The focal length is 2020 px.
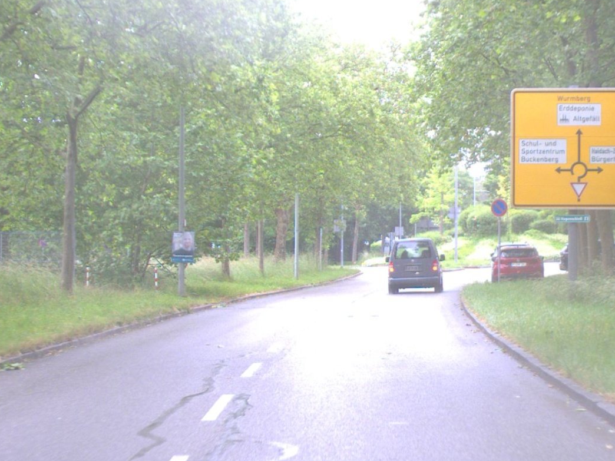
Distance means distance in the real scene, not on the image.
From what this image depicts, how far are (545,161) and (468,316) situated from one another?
3626mm

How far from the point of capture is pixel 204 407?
19.4 meters

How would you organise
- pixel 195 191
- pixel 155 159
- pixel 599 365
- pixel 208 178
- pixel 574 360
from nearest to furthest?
pixel 599 365, pixel 574 360, pixel 155 159, pixel 208 178, pixel 195 191

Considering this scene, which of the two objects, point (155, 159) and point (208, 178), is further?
point (208, 178)

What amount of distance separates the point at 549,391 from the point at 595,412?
270 centimetres

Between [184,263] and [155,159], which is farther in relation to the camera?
[184,263]

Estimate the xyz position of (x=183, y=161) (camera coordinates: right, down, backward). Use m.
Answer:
(-3.60, -2.00, -58.88)

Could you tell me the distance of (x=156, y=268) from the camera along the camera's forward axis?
6196cm

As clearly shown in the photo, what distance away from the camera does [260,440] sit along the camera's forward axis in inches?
629

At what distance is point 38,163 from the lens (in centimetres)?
5335

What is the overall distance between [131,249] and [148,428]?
2220 inches

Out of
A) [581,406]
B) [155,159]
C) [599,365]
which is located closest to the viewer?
[581,406]

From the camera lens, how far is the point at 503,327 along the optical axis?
3603 cm

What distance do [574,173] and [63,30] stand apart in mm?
10958

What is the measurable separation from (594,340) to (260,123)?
36.2 meters

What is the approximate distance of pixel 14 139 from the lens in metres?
56.3

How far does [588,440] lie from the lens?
650 inches

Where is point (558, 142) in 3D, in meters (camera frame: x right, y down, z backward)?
(5.28, -1.85, -42.36)

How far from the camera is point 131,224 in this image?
71690 millimetres

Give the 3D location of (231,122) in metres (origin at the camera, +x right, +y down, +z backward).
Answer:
(-2.02, -2.85, -53.63)

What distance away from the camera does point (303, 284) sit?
79234 mm

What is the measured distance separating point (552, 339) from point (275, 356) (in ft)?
12.9

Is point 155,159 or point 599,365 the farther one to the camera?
point 155,159
